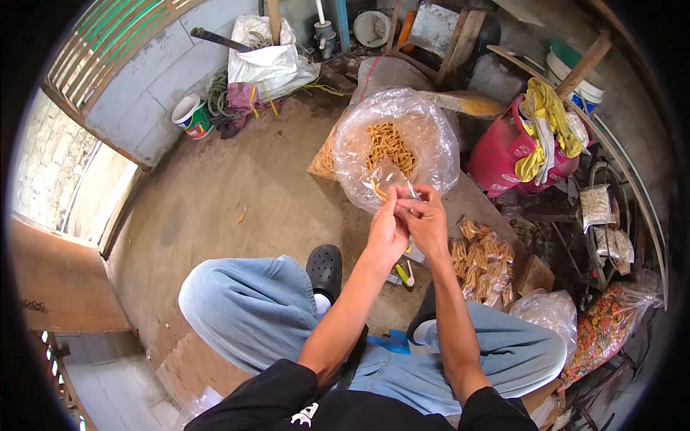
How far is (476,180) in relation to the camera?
0.763 meters

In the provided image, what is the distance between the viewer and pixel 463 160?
780 mm

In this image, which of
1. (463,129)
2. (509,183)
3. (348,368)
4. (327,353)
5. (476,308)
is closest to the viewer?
(327,353)

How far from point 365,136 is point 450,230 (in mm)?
455

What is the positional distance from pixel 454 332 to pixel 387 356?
0.177m

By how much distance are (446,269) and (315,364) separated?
10.91 inches

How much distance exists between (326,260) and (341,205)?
0.705ft

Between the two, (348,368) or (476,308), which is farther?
(476,308)

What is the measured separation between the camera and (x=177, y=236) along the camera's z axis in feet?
2.606

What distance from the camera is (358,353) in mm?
421

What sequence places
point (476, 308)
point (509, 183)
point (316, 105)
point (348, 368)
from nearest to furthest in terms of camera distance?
point (348, 368) < point (476, 308) < point (509, 183) < point (316, 105)

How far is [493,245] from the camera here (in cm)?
67.1

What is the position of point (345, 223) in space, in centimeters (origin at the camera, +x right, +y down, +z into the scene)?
(-0.9, -0.1, 77.8)

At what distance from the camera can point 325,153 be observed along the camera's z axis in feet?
2.299

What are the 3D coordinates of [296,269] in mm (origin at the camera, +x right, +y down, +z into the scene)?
(-129, 113, 530)

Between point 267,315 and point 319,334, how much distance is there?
9.3 centimetres

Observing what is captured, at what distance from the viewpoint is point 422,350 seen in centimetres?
65.1

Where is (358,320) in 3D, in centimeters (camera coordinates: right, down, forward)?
(1.7, 16.2, 34.8)

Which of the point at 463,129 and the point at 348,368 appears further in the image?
the point at 463,129

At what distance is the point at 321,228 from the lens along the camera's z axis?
778 millimetres

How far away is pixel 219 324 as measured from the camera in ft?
0.829

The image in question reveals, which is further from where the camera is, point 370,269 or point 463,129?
point 463,129

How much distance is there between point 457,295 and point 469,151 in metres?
0.644
